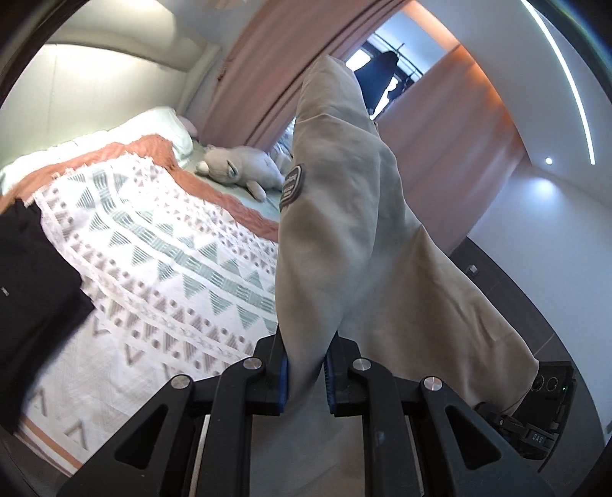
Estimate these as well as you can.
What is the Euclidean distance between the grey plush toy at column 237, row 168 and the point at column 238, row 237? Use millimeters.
457 mm.
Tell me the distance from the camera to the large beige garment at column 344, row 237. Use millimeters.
106 mm.
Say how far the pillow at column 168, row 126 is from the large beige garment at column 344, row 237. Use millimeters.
1241 mm.
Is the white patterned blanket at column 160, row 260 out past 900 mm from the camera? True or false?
False.
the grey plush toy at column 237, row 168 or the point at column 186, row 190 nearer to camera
The point at column 186, row 190.
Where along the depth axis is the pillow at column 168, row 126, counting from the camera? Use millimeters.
897 mm.
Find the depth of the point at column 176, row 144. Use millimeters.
915 mm.
